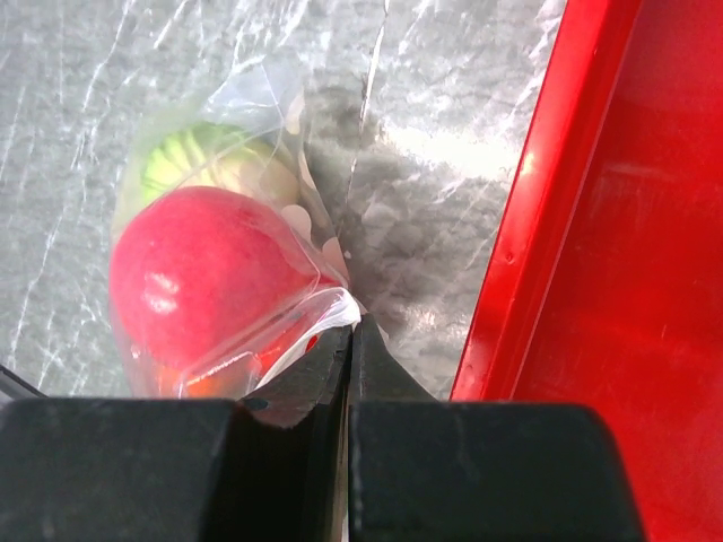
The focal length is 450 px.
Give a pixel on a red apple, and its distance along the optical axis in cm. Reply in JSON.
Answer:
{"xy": [209, 283], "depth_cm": 16.6}

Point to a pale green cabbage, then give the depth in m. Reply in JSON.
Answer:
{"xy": [216, 164], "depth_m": 0.240}

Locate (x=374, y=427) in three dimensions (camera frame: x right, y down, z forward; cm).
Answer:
(0.0, 1.2, 3.3)

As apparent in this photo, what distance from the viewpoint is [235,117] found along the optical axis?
0.310m

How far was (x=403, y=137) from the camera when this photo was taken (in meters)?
0.263

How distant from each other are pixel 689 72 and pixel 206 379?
24.2cm

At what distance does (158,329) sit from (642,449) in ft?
0.769

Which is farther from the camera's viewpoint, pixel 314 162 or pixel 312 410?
pixel 314 162

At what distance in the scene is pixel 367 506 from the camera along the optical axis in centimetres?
2.9

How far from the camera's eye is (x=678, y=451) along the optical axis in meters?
0.215

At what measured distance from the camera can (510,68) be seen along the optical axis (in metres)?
0.232

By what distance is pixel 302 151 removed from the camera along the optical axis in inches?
11.40

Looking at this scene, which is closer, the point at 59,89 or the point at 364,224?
the point at 364,224

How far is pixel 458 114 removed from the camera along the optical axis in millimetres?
247

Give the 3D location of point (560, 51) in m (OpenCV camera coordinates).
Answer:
(0.066, -0.075, 0.152)

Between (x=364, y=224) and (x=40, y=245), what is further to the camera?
(x=40, y=245)

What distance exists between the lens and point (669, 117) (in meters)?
0.201

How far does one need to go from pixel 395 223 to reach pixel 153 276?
0.147 meters

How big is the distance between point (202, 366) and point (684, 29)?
24.8 centimetres
